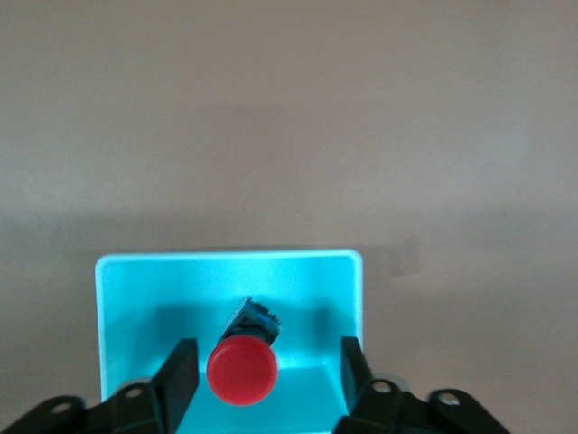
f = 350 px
Is the red button inside 14mm of the manipulator's finger tips?

No.

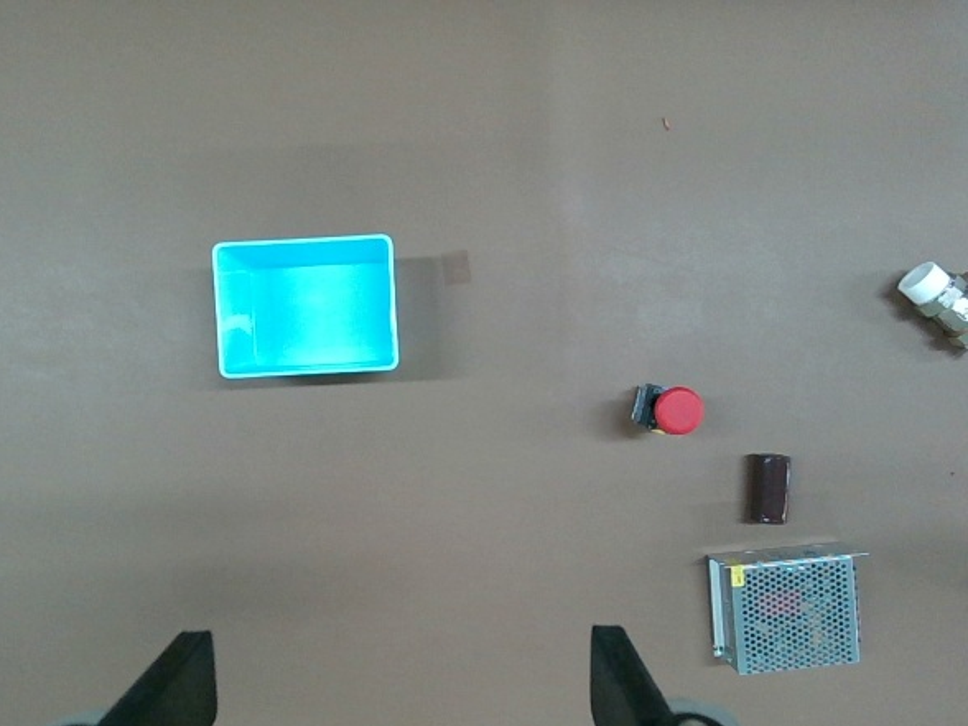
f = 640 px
Is the red button inside 200mm of the manipulator's finger tips?

No.

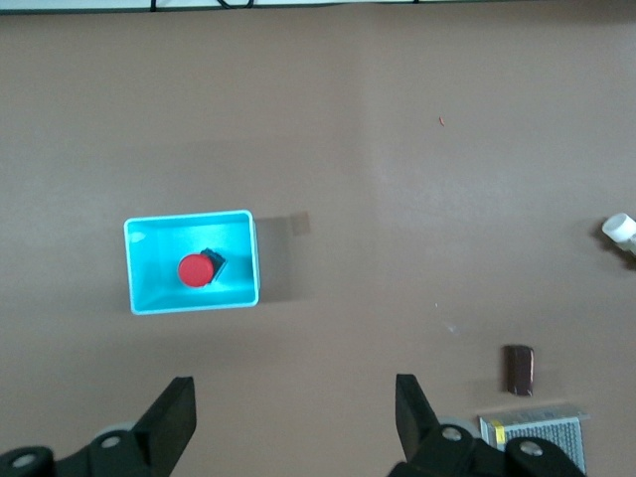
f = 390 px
Is the red button inside 100mm of the manipulator's finger tips?

No.

